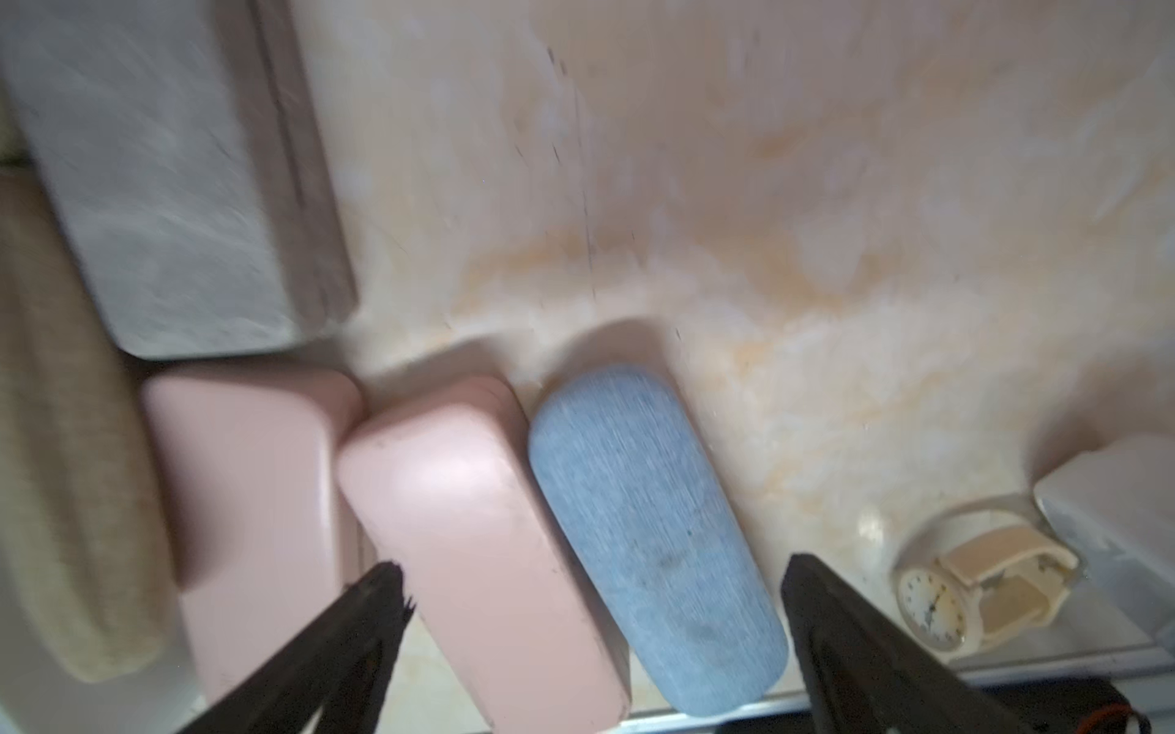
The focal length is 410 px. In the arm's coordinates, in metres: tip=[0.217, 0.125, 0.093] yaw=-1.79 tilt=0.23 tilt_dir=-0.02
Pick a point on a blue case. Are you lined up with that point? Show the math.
Blue case: pixel (617, 457)
Where the gripper would land: (600, 472)
Gap right in the picture: about 0.006 m
Gap up in the picture: about 0.005 m
Picture right, in the arm's axes = (cos(yaw), sin(yaw)) = (cos(-1.79), sin(-1.79)) = (-0.217, -0.976)
Picture up, in the arm's axes = (-sin(yaw), cos(yaw)) = (0.976, -0.217)
Move = gap right * picture right + gap up * picture up = 0.006 * (-0.217, -0.976) + 0.005 * (0.976, -0.217) = (0.004, -0.007) m
Goal = tip + move = (0.217, 0.125) + (0.004, -0.007) = (0.221, 0.118) m
Length of the move = sqrt(0.004^2 + (-0.007)^2) = 0.008 m
Lined up (within 0.02 m)? 0.008 < 0.02, so yes
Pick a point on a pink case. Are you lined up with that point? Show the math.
Pink case: pixel (434, 470)
Where the gripper would land: (600, 472)
Gap right in the picture: about -0.062 m
Gap up in the picture: about -0.002 m
Picture right, in the arm's axes = (cos(yaw), sin(yaw)) = (cos(-1.79), sin(-1.79)) = (-0.217, -0.976)
Picture up, in the arm's axes = (-sin(yaw), cos(yaw)) = (0.976, -0.217)
Move = gap right * picture right + gap up * picture up = -0.062 * (-0.217, -0.976) + (-0.002) * (0.976, -0.217) = (0.012, 0.061) m
Goal = tip + move = (0.217, 0.125) + (0.012, 0.061) = (0.229, 0.186) m
Length of the move = sqrt(0.012^2 + 0.061^2) = 0.062 m
Lined up (within 0.02 m)? 0.062 >= 0.02, so no
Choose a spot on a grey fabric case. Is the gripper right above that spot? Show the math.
Grey fabric case: pixel (161, 95)
Where the gripper would land: (600, 472)
Gap right in the picture: about -0.130 m
Gap up in the picture: about 0.113 m
Picture right, in the arm's axes = (cos(yaw), sin(yaw)) = (cos(-1.79), sin(-1.79)) = (-0.217, -0.976)
Picture up, in the arm's axes = (-sin(yaw), cos(yaw)) = (0.976, -0.217)
Move = gap right * picture right + gap up * picture up = -0.130 * (-0.217, -0.976) + 0.113 * (0.976, -0.217) = (0.138, 0.102) m
Goal = tip + move = (0.217, 0.125) + (0.138, 0.102) = (0.355, 0.227) m
Length of the move = sqrt(0.138^2 + 0.102^2) = 0.172 m
Lined up (within 0.02 m)? 0.172 >= 0.02, so no
